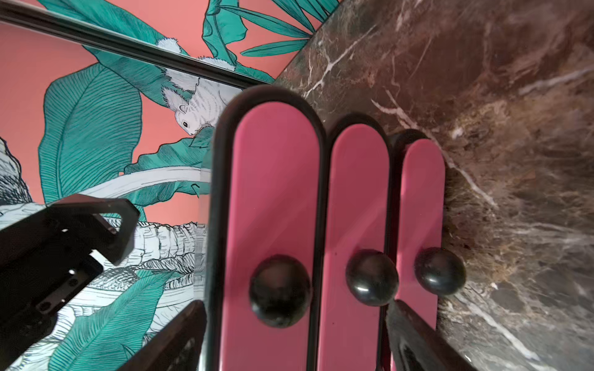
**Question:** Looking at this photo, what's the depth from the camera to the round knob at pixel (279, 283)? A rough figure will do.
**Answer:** approx. 0.10 metres

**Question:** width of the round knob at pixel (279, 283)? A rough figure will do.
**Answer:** approx. 0.03 metres

